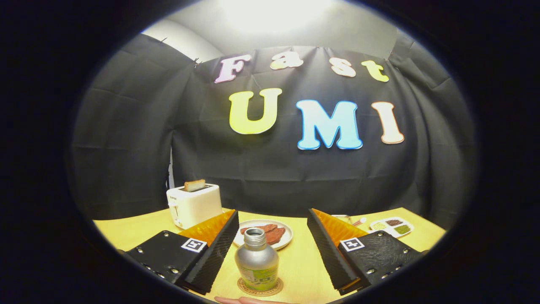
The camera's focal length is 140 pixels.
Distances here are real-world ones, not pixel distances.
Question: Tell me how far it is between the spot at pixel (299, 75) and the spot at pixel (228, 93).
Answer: It's about 477 mm.

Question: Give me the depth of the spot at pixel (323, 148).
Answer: Estimated at 638 mm.

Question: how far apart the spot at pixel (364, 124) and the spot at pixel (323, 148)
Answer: About 283 mm, straight-line.

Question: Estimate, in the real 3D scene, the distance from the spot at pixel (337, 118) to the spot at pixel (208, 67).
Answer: roughly 1210 mm

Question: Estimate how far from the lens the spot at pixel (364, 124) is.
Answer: Depth: 598 mm.

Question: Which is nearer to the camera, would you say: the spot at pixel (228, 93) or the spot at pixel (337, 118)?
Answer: Pretty sure it's the spot at pixel (337, 118).

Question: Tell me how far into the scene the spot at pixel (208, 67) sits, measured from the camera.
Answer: Close to 901 mm.

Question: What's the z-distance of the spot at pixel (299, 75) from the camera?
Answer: Depth: 705 mm.

